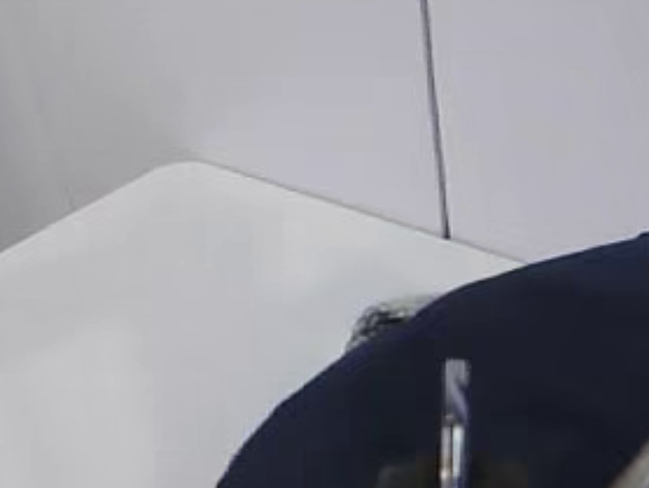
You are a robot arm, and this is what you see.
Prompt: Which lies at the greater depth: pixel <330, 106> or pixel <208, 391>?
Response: pixel <330, 106>

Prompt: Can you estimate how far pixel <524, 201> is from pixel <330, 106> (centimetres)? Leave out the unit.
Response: 16.1

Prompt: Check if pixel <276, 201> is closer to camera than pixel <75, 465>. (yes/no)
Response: no

